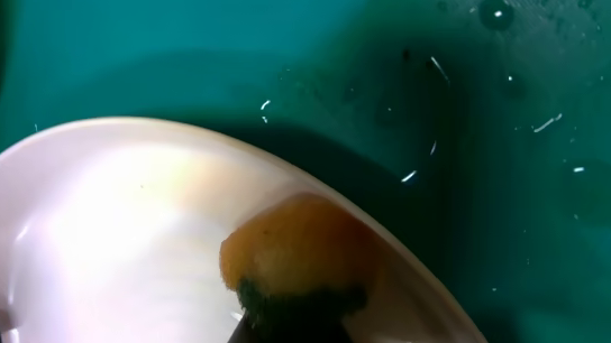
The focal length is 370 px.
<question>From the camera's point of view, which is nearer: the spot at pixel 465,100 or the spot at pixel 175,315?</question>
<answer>That's the spot at pixel 465,100.</answer>
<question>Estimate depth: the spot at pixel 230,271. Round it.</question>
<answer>Roughly 8 cm.</answer>
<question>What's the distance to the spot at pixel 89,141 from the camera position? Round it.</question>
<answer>9 cm or so.</answer>
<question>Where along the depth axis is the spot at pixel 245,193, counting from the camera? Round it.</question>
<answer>Looks like 9 cm.</answer>
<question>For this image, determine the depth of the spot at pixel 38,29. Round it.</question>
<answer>11 cm.</answer>
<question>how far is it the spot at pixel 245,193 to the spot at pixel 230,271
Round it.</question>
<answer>Around 2 cm.</answer>
